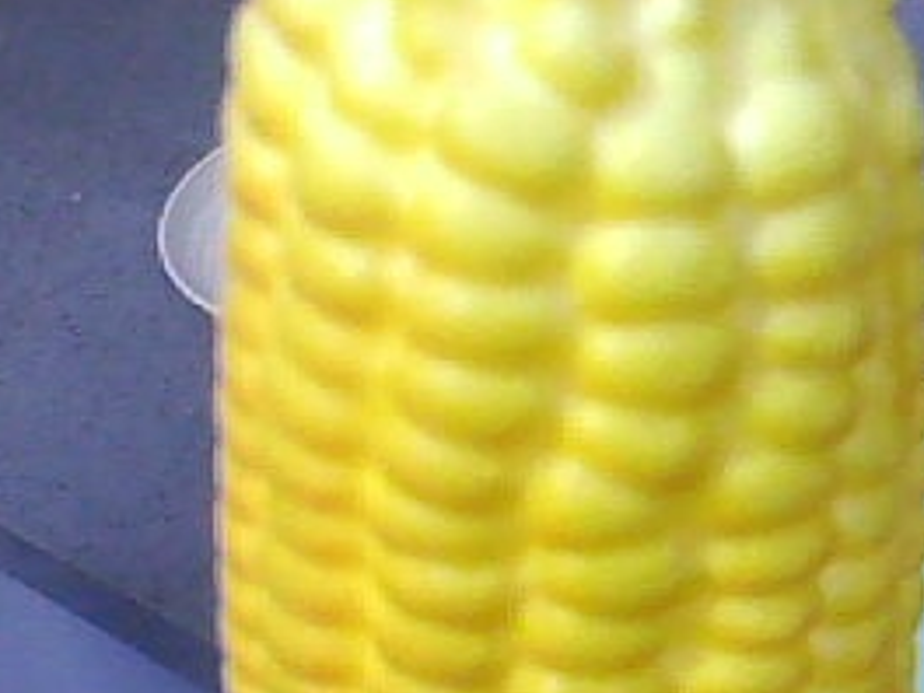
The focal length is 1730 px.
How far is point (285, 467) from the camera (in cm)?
8.7
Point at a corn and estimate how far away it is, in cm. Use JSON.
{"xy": [572, 330], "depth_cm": 7.7}
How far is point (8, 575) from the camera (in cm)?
79.1
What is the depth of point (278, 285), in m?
0.08
